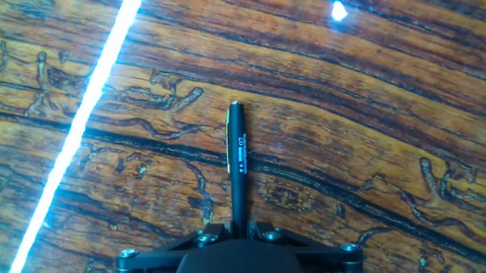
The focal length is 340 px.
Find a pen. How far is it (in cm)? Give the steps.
Position in the image: (235, 116)
Edge pixels: (228, 170), (247, 170)
Size in pixels = 247 - 228 = 19 px
Actual size ~ 1.4 cm
Depth = focal length * actual size / size in pixels = 340 * 1.4 / 19 = 25.1 cm
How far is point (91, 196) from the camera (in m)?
0.274
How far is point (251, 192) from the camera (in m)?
0.266
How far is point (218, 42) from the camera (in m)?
0.267
